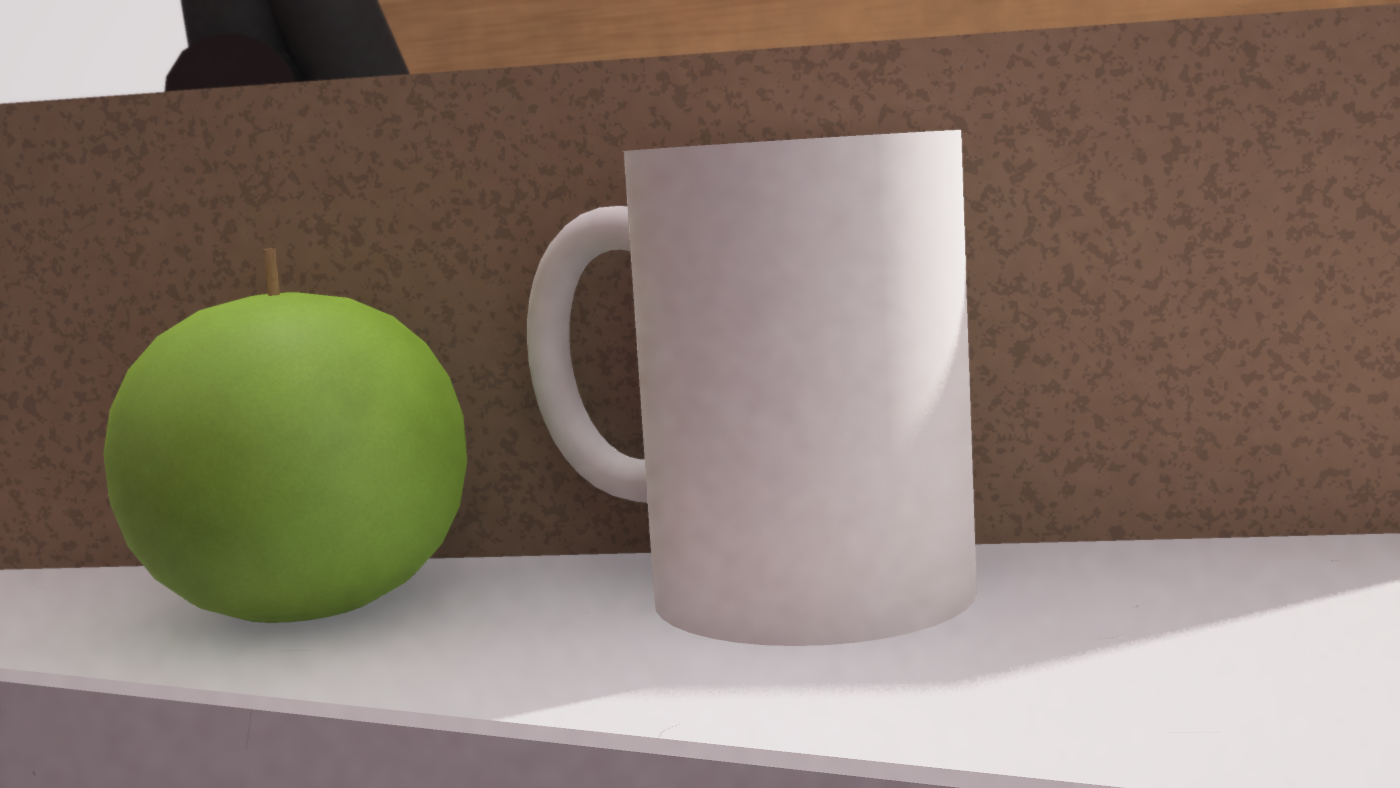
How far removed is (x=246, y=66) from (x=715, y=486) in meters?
0.663

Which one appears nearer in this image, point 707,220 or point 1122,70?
point 707,220

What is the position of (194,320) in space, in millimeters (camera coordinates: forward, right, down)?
(323, -107, -16)

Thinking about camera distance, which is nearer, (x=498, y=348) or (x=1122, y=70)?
(x=1122, y=70)

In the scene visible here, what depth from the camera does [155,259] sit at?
381 millimetres

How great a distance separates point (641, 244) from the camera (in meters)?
0.308

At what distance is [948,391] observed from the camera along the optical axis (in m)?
0.305

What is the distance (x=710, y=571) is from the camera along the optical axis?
0.305 metres

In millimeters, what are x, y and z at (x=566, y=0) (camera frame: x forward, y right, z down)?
(1064, -93, -275)

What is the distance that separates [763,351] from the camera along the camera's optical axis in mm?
291

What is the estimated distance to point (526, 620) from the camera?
32.7cm

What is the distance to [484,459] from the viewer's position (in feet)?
1.243

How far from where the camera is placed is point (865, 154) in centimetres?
28.6

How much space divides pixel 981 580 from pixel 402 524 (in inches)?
4.98

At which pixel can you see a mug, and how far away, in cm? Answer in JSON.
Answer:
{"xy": [786, 382], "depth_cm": 29.1}

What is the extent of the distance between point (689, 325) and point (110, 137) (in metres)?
0.173

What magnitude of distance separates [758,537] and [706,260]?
55mm
